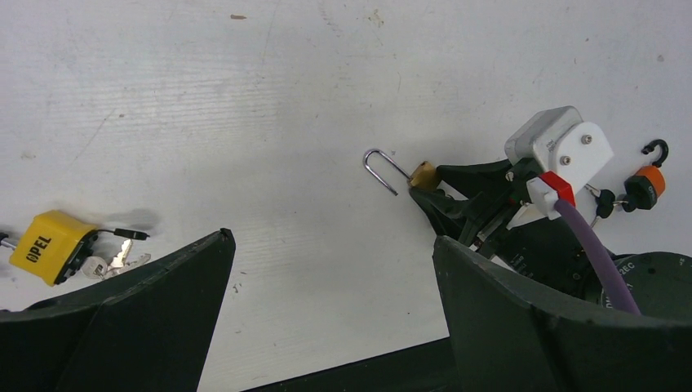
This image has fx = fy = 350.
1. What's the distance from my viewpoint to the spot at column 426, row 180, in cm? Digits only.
36.2
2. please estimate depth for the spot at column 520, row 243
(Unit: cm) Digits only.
26.1
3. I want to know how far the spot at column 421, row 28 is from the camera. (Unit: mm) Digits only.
345
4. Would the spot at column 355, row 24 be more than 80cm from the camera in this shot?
No
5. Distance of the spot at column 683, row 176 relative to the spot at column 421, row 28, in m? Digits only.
0.465
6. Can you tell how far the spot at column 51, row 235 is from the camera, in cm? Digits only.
25.4
